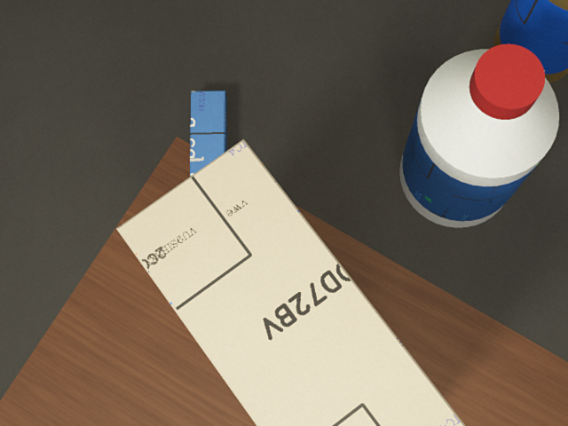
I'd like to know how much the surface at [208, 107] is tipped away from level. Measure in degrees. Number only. 0
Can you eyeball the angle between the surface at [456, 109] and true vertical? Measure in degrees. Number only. 35
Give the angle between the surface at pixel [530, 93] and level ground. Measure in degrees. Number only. 0
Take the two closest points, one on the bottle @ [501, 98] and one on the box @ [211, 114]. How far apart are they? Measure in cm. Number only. 10.0
